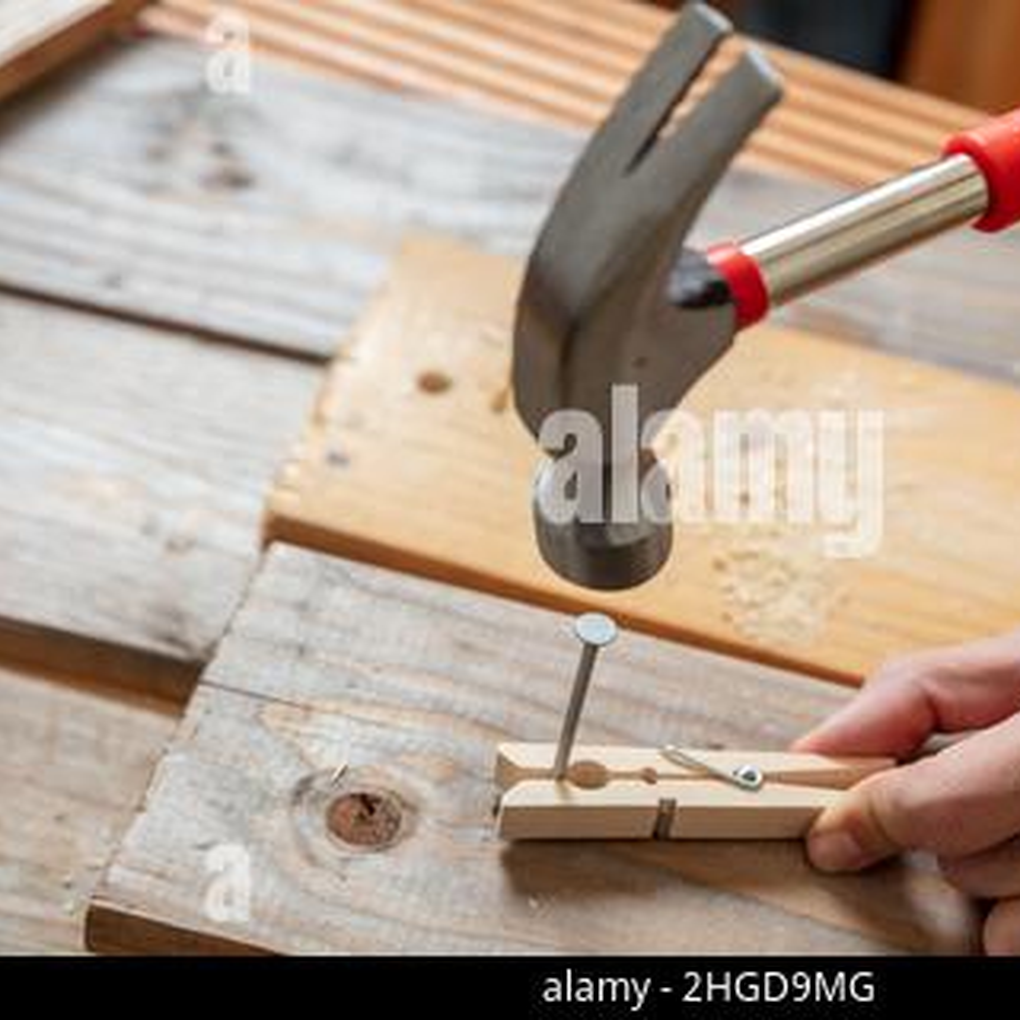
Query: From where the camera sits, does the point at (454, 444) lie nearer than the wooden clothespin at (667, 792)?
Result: No.
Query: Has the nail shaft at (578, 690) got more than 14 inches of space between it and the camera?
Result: Yes.
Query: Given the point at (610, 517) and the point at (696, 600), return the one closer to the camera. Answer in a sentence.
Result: Comparing the point at (610, 517) with the point at (696, 600), the nearer to the camera is the point at (610, 517).
